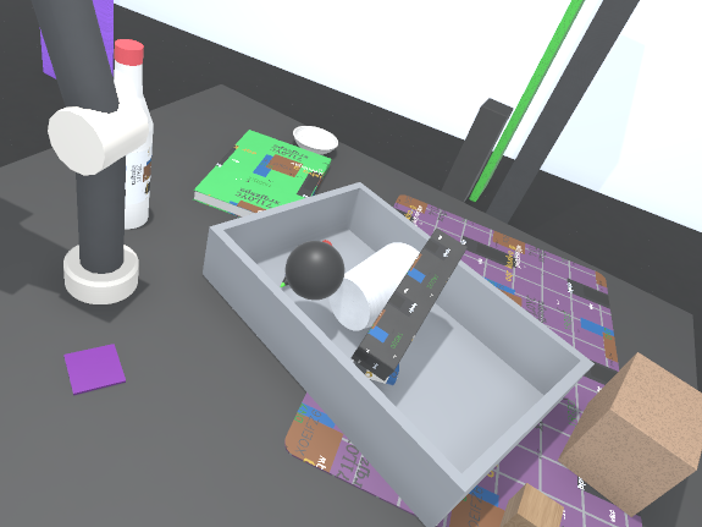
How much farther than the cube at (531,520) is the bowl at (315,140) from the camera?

The bowl at (315,140) is 50.6 centimeters farther back.

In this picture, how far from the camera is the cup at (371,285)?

Around 60.6 centimeters.

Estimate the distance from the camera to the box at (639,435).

About 53.8 centimeters.

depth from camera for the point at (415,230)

I'd say 73.0 centimeters.

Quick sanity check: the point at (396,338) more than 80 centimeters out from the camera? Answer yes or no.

No.

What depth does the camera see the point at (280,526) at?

About 46.0 centimeters from the camera.

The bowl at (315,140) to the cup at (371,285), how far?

Estimated: 48.0 centimeters.

